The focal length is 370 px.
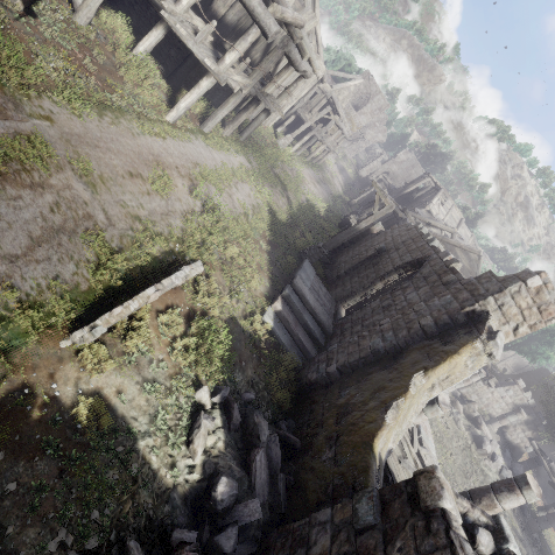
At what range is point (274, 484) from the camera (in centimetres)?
749

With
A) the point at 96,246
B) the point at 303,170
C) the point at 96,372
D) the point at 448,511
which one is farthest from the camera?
the point at 303,170

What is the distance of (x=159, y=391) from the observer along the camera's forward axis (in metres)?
7.10

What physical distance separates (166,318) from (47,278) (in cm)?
252

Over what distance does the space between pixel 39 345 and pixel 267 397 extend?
5.72 metres

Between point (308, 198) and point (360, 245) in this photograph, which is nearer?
point (360, 245)

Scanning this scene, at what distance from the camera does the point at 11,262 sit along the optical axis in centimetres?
573

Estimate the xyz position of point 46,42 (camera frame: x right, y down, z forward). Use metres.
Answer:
(-6.05, -6.16, 9.33)

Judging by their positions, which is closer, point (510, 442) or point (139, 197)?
point (139, 197)

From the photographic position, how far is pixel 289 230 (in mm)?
18351

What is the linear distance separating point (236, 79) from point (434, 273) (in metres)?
9.82

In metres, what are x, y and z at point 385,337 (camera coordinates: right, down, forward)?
(2.93, 1.59, 10.26)

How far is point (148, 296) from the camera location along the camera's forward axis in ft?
22.2

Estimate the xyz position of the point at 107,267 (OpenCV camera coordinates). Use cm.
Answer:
(-330, -22, 729)

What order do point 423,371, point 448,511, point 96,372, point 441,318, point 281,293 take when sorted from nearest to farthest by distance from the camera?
point 448,511
point 96,372
point 423,371
point 441,318
point 281,293

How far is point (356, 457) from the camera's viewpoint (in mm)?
7478

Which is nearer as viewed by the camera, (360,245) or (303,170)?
(360,245)

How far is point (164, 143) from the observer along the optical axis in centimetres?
1136

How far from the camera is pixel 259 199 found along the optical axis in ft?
53.4

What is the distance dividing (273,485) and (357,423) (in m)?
2.16

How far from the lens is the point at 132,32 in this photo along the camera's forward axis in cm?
1428

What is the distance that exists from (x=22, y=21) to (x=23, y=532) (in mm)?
10870

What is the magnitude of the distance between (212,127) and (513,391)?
81.3 ft
